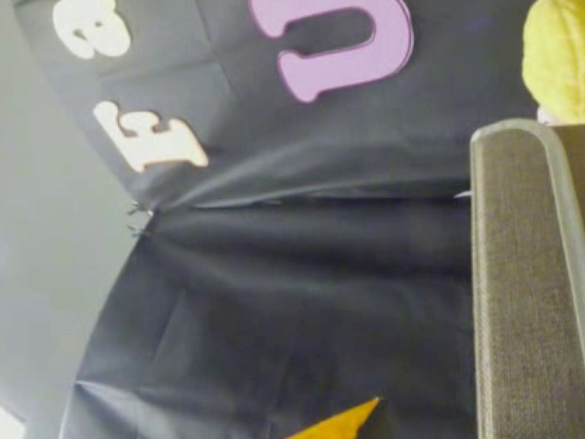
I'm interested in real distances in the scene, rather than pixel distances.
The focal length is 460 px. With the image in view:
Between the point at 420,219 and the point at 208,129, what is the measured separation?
1.982 ft

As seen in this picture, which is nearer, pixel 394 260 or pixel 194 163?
pixel 394 260

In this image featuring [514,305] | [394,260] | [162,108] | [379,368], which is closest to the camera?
[514,305]

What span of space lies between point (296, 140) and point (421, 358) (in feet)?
2.137

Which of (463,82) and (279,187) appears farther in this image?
(279,187)

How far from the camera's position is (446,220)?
0.984 metres

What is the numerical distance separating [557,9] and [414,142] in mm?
663

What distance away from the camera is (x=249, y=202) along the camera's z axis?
1.356 meters

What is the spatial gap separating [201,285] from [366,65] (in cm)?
71.5

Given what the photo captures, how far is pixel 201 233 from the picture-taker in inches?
52.32

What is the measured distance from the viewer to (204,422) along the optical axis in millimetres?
882

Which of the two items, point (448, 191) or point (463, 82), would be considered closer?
point (463, 82)

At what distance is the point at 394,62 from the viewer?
2.842 ft

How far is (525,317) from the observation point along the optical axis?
142mm

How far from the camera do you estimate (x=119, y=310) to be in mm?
1256

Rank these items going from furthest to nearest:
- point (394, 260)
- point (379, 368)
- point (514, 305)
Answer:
point (394, 260) > point (379, 368) > point (514, 305)

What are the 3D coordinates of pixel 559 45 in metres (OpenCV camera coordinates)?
(0.239, -0.201, 0.362)

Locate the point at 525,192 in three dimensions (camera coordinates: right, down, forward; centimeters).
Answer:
(9.8, -1.4, 17.7)

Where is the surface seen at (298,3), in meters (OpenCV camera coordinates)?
(-0.032, -0.466, 0.814)

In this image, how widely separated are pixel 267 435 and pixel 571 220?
31.92 inches

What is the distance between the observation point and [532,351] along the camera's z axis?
0.132m

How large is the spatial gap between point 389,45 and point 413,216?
44.5cm

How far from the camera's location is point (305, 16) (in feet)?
2.736
